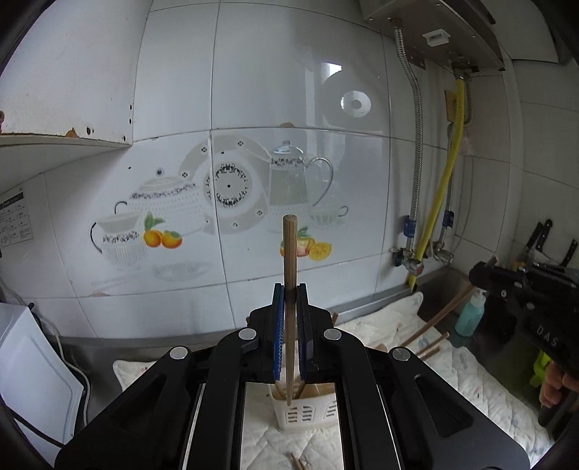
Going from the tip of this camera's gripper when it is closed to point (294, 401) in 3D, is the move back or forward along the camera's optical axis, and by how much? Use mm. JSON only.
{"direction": "forward", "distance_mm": 100}

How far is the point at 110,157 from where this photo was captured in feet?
0.778

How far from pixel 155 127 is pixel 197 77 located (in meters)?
0.095

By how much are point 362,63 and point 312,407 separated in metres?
0.581

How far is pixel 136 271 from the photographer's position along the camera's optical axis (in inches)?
11.99

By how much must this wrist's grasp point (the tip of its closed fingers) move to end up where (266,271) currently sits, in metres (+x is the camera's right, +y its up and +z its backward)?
(-0.045, -0.031, -0.255)

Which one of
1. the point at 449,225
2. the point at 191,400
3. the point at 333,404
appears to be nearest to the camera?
the point at 191,400

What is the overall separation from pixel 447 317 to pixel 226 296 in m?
0.630

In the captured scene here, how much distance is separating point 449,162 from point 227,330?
567 mm

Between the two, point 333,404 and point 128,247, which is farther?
point 128,247

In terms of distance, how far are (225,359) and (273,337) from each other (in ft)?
0.071

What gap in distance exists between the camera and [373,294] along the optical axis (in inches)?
19.68

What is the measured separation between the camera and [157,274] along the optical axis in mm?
319

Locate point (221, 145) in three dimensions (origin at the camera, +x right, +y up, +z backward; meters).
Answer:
(-0.103, 0.129, -0.295)

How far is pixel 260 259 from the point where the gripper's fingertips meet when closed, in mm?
250

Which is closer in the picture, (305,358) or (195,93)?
(305,358)

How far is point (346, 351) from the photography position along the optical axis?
2.69 inches

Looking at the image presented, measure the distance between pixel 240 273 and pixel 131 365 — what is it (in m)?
0.320

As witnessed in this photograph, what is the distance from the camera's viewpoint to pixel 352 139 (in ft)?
1.181

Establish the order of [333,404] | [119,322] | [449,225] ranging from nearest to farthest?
[333,404]
[119,322]
[449,225]

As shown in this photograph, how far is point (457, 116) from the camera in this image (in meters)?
0.319

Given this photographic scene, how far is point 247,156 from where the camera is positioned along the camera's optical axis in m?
0.314

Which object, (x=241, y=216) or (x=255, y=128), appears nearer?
(x=255, y=128)

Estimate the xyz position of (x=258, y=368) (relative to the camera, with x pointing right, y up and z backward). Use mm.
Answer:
(-11, -46, -65)

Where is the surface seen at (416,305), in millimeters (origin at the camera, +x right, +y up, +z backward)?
(345, -199, -527)

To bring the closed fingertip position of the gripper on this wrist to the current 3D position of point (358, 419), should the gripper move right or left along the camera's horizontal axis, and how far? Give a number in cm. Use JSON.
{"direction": "right", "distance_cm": 1.7}

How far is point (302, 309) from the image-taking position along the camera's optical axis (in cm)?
9.9
